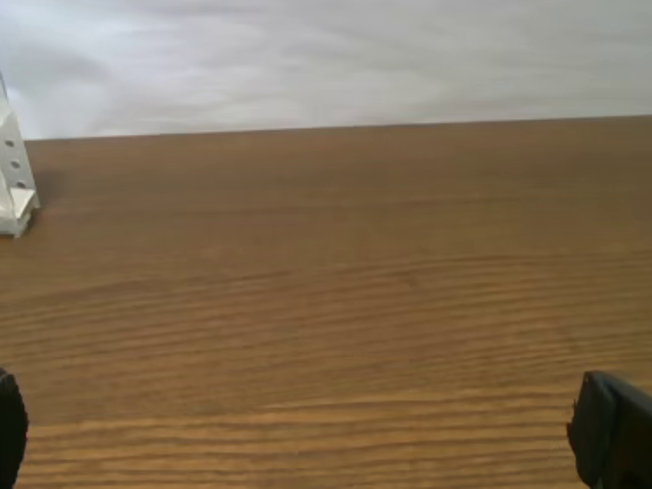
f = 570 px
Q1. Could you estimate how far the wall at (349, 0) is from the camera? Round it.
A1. ~22 inches

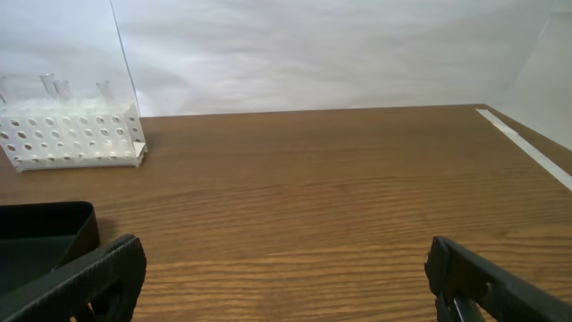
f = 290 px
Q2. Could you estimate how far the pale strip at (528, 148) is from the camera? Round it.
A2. ~20 inches

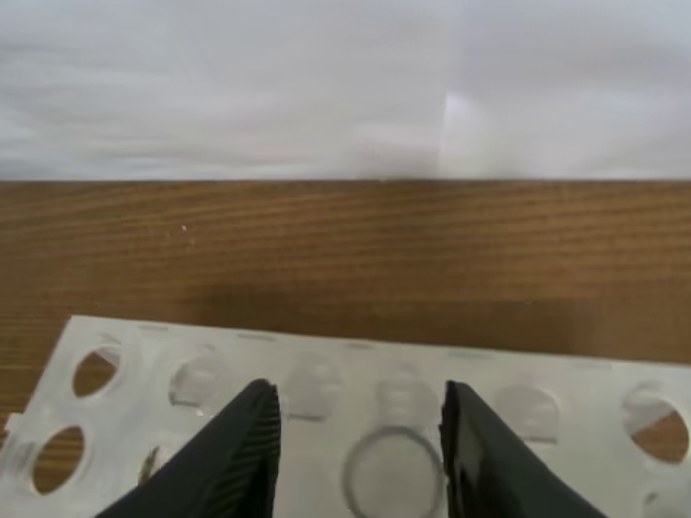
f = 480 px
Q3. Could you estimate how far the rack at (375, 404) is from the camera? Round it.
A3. ~5 inches

